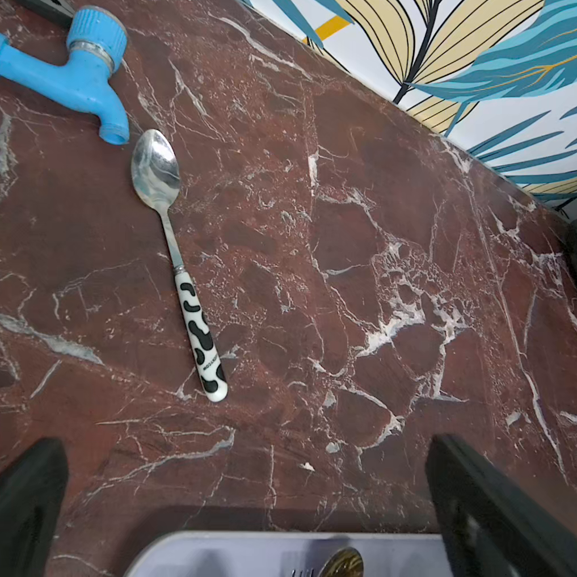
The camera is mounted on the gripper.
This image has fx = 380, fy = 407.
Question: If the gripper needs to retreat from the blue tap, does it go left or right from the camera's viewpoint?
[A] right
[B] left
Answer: A

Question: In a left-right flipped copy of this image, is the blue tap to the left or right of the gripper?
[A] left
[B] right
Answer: B

